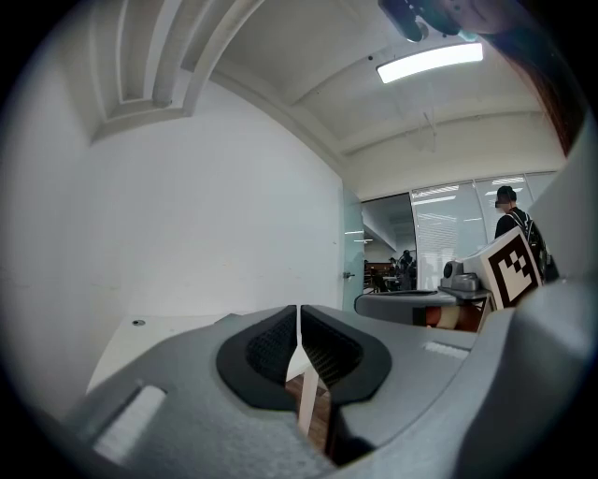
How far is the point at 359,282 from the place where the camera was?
2.172 m

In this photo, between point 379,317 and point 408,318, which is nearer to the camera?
point 408,318

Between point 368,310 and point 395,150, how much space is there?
3.203 metres

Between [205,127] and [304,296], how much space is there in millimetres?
1632

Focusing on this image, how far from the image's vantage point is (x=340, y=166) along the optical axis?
274.7 centimetres

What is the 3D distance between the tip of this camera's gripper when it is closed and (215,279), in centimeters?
85.6

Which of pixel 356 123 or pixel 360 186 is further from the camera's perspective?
pixel 360 186

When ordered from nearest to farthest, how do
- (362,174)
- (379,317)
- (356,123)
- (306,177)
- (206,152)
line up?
1. (379,317)
2. (206,152)
3. (306,177)
4. (356,123)
5. (362,174)

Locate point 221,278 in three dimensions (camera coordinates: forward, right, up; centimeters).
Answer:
(79.7, -47.2, -25.6)

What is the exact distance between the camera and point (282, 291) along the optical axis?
1131mm

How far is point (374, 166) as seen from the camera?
8.084ft

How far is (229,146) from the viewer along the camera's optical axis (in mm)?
879

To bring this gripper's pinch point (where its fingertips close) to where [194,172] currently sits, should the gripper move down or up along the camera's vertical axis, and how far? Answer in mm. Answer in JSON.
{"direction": "up", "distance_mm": 454}

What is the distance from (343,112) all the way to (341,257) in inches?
92.71

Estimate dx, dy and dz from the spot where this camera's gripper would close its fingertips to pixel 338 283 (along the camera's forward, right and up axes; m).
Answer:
(1.707, 0.545, -0.579)

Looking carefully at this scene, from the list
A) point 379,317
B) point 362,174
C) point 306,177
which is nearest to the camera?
point 379,317

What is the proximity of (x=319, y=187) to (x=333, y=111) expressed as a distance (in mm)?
1498

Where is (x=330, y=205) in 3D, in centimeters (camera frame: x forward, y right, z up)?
(182.6, 43.2, 42.7)

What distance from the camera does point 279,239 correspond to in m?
1.163

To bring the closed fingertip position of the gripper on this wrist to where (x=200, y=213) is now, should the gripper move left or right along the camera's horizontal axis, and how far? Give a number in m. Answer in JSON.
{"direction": "left", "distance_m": 0.588}

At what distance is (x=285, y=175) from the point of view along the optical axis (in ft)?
4.180

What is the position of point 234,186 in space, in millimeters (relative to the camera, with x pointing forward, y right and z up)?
(903, -445, 354)

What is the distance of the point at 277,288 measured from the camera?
1101 mm

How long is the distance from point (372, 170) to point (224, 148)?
2.698 metres

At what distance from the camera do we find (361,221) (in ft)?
8.252

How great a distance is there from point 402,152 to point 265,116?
8.085 ft

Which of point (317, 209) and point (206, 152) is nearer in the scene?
point (206, 152)
